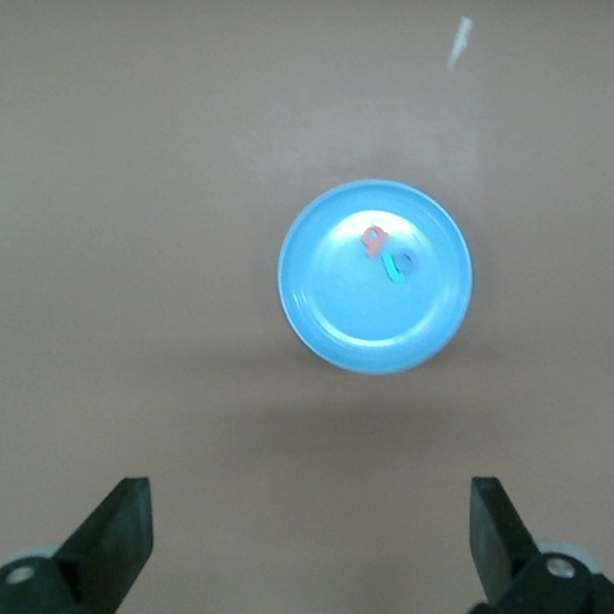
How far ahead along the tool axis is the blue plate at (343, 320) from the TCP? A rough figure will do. 41 cm.
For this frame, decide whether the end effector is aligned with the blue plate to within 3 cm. Yep.
